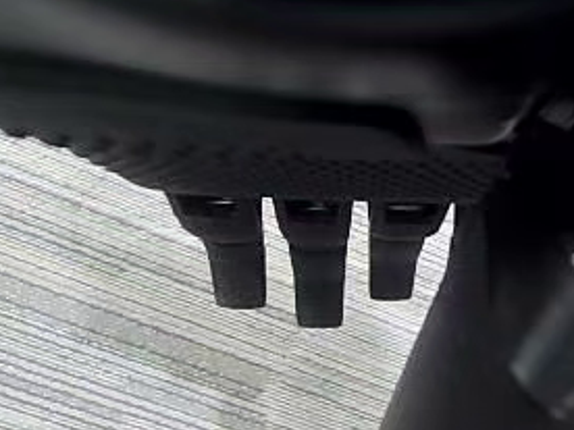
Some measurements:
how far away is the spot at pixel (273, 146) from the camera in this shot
Somewhere near 7.1 cm.
